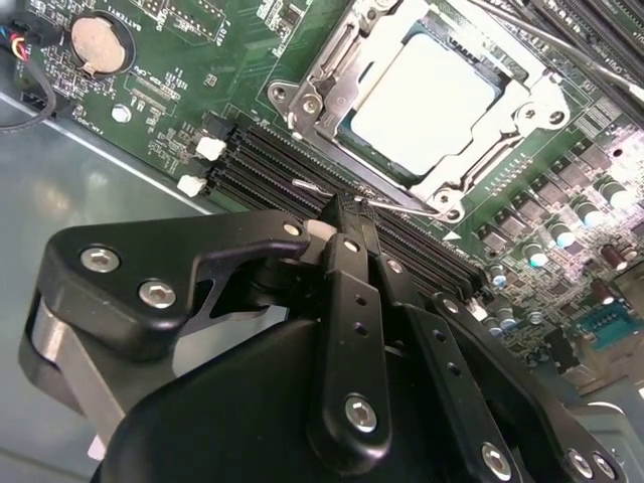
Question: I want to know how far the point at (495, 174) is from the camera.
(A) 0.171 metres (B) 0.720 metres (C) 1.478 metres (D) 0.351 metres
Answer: (A)

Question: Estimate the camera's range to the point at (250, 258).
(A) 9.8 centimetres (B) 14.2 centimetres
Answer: (A)

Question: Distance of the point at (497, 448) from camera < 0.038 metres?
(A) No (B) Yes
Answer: (A)

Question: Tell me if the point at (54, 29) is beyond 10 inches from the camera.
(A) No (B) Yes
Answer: (A)

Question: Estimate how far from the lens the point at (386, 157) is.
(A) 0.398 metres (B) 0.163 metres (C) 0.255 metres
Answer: (B)

